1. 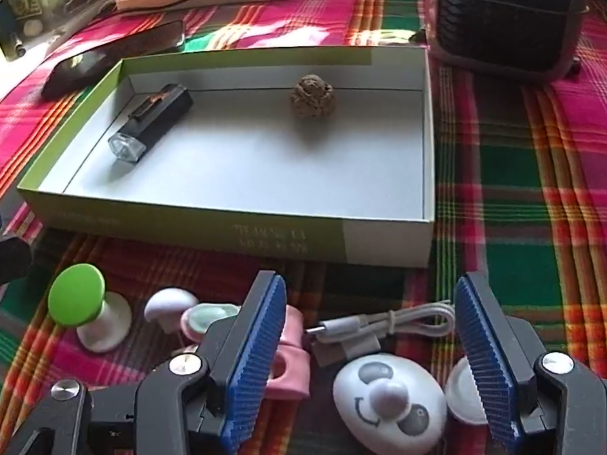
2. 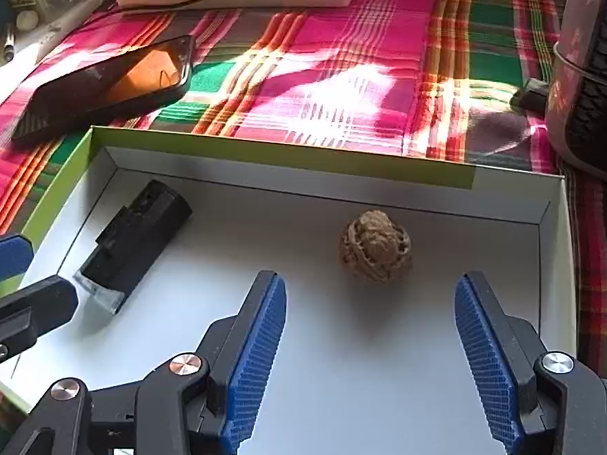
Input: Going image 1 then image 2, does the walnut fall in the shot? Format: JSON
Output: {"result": "yes"}
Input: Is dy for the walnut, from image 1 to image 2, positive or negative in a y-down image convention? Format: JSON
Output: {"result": "positive"}
